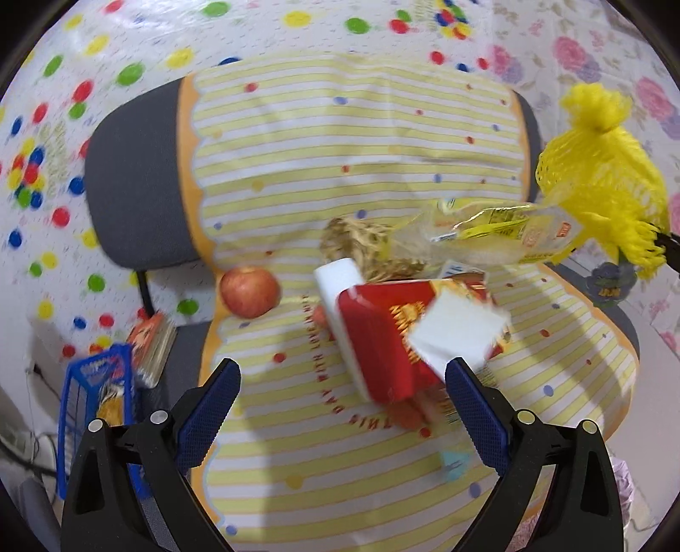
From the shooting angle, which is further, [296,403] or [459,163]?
[459,163]

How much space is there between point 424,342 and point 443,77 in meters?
0.415

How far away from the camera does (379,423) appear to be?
0.195 meters

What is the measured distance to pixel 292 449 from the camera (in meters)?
0.185

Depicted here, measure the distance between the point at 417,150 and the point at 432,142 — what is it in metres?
0.031

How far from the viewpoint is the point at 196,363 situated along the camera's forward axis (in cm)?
27.0

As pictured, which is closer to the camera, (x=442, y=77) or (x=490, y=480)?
(x=490, y=480)

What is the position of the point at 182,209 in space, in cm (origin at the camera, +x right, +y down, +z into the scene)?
(-20.3, -10.2, 27.8)

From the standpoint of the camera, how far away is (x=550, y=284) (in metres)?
0.345

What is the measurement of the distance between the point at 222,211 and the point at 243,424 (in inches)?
9.66

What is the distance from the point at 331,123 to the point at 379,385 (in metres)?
0.290

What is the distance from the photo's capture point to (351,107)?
0.888 ft

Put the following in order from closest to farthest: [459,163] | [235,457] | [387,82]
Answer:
[235,457] < [387,82] < [459,163]

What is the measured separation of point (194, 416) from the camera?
0.218 ft

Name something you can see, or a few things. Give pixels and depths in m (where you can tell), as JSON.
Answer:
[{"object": "yellow striped cloth", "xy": [306, 445], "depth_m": 0.187}, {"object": "book", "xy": [153, 344], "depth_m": 0.256}, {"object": "blue mesh basket", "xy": [93, 406]}, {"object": "clear snack wrapper", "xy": [493, 234]}, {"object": "red apple", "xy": [250, 291], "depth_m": 0.314}]

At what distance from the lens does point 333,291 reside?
0.177 metres

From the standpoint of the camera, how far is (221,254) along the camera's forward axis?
1.077ft

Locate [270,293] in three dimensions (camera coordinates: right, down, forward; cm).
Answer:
(-9.5, 0.5, 33.9)
